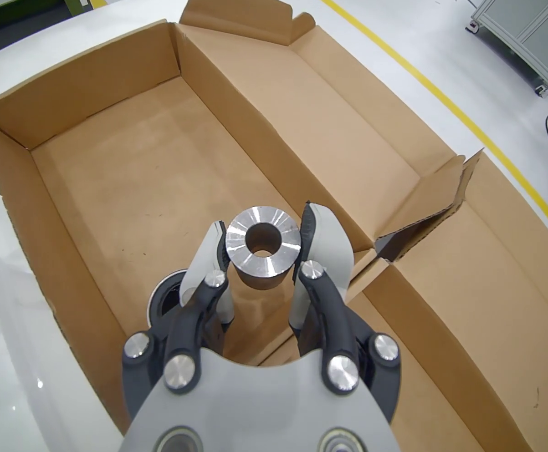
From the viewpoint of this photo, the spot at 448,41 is 1494 millimeters away.
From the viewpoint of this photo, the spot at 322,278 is 88 millimeters away.
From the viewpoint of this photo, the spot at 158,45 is 230 millimeters away.
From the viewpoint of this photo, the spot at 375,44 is 1322 millimeters away.
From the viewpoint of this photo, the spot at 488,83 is 1410 millimeters away.
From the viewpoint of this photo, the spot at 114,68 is 218 millimeters away.
